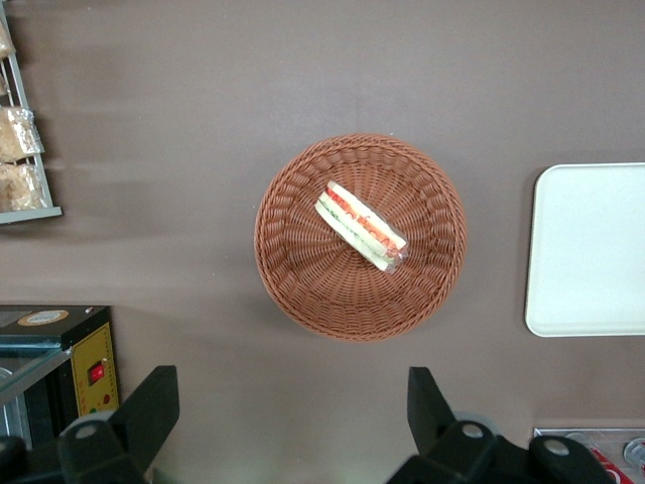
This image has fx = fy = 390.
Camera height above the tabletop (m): 0.588
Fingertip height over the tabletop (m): 0.438
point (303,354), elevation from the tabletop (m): 0.000
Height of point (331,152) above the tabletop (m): 0.051
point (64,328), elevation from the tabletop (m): 0.100
